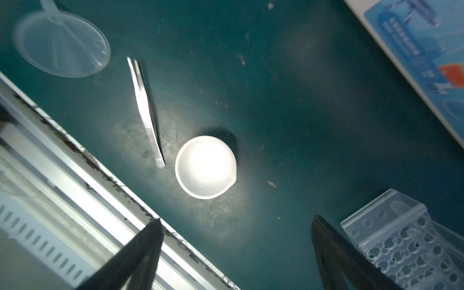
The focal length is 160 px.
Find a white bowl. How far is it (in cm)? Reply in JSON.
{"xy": [205, 160], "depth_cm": 18.2}
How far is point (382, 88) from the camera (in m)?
0.188
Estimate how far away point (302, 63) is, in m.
0.186
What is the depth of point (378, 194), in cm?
20.2
